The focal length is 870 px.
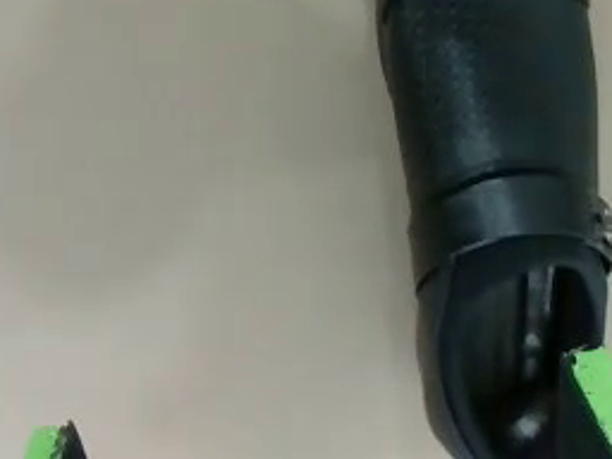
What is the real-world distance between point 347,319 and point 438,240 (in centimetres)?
11.0

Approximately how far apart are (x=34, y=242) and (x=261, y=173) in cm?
10.7

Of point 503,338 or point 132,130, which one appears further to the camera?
point 132,130

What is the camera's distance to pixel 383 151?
14.77 inches

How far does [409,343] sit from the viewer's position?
41.7 cm

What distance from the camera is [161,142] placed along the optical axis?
36.4 centimetres

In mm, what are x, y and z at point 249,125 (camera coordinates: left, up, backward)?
(24, 44, -364)

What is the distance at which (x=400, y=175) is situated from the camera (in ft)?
1.25

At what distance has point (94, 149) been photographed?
362 millimetres

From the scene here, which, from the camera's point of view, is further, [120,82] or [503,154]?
[120,82]

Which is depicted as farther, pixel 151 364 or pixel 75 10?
pixel 151 364

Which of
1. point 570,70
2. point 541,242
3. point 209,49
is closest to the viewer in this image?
point 541,242

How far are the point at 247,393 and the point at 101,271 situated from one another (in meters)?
0.09

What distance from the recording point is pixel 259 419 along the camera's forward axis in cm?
42.6

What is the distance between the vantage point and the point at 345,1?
34.7 cm

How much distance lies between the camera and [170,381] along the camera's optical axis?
1.352 ft

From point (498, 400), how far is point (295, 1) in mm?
178

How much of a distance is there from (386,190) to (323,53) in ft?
0.22

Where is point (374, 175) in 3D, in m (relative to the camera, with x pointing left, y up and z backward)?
(-0.030, 0.023, -0.379)

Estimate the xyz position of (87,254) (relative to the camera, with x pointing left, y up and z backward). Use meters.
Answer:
(0.098, -0.012, -0.381)

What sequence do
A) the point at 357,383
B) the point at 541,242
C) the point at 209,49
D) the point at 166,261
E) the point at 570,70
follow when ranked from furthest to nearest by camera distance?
the point at 357,383
the point at 166,261
the point at 209,49
the point at 570,70
the point at 541,242

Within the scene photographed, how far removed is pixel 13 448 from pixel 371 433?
18.3 cm

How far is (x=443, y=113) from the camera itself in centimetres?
30.6
